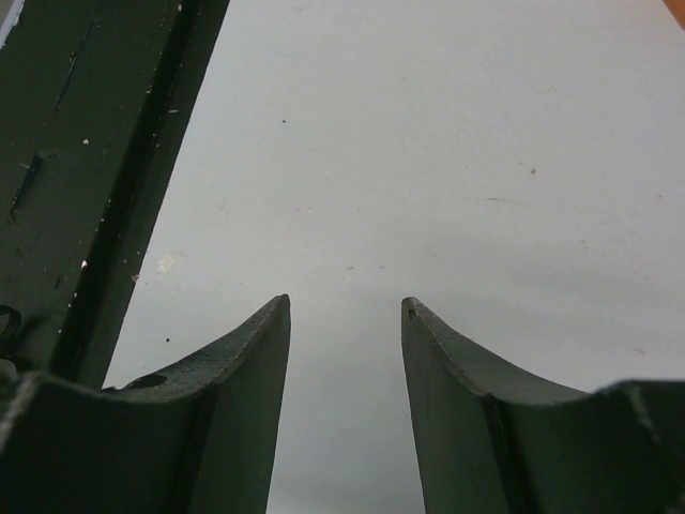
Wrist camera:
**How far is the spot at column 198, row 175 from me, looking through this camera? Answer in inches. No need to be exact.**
It's about 11 in away.

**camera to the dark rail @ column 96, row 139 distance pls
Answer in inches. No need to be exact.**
Depth: 12 in.

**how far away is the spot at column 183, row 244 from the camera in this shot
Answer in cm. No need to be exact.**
Looks like 28 cm.

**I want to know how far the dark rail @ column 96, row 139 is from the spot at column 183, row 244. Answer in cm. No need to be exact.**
Close to 10 cm.

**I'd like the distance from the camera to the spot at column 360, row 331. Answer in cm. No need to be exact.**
Estimated at 26 cm.

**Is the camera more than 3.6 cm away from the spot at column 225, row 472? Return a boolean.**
True

